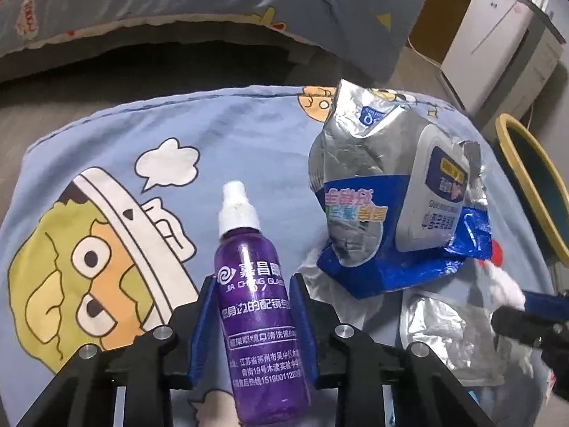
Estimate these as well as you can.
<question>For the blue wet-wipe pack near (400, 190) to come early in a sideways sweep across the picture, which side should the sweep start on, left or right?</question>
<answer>right</answer>
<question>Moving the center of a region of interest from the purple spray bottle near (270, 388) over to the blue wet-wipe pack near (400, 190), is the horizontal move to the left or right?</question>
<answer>right</answer>
